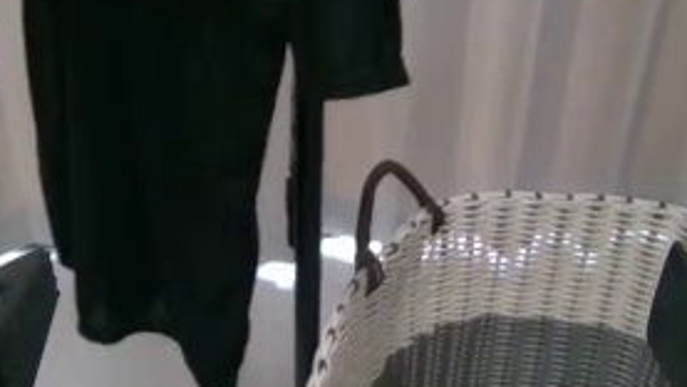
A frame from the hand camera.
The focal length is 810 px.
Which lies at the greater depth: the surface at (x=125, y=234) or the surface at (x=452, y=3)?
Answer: the surface at (x=452, y=3)
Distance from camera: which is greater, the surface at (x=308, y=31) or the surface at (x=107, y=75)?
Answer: the surface at (x=107, y=75)
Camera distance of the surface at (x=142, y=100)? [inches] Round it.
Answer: 24 inches
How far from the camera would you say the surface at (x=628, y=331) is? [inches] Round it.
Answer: 34 inches
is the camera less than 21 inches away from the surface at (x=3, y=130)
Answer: no
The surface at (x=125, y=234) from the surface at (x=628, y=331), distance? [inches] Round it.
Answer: 21 inches
